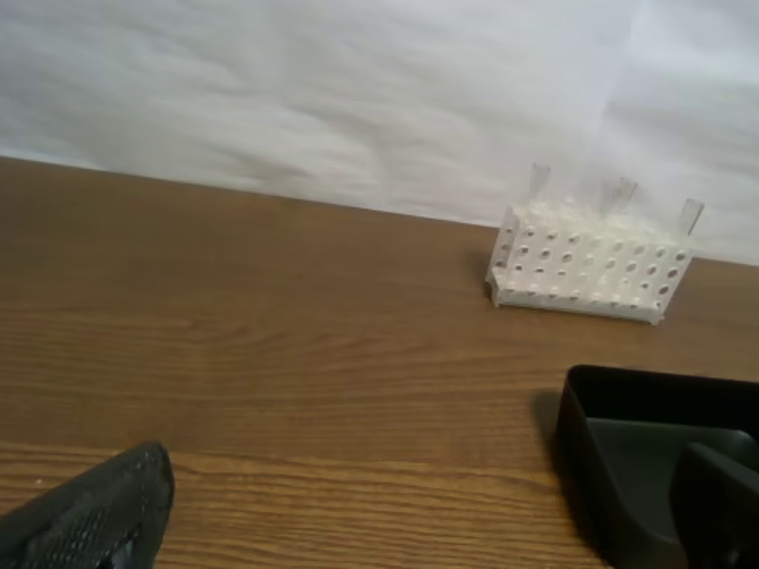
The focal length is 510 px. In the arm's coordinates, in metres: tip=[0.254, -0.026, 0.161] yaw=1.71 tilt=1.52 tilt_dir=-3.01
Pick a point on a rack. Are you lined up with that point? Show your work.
Rack: pixel (592, 264)
Going straight down, the gripper lands: below the image
Offset right in the image ≈ 0.175 m
Offset up in the image ≈ 0.364 m
Image right, in the arm's axes = (cos(yaw), sin(yaw)) = (cos(1.71), sin(1.71)) = (-0.139, 0.990)
Image up, in the arm's axes = (-sin(yaw), cos(yaw)) = (-0.990, -0.139)
Move = offset right * image right + offset up * image up = 0.175 * (-0.139, 0.990) + 0.364 * (-0.990, -0.139) = (-0.385, 0.123) m
New position = tip + move = (0.254, -0.026) + (-0.385, 0.123) = (-0.131, 0.097) m
Length of the move = sqrt((-0.385)^2 + 0.123^2) = 0.404 m
Lined up (within 0.02 m)? 0.404 >= 0.02, so no
